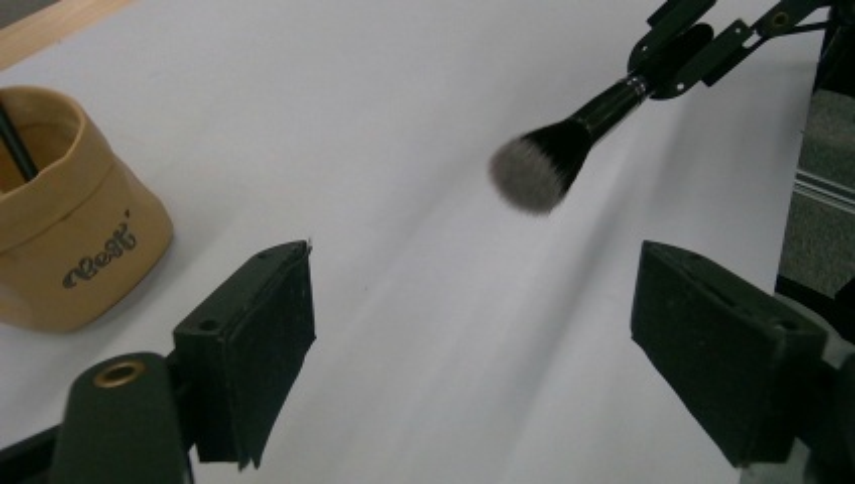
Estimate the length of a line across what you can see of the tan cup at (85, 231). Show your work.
Real size ≈ 9.5 cm
Edges: (85, 113), (85, 323)
Size in pixels = 323 − 113 = 210 px
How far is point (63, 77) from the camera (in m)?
0.307
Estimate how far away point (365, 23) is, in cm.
35.3
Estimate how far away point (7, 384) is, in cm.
19.3
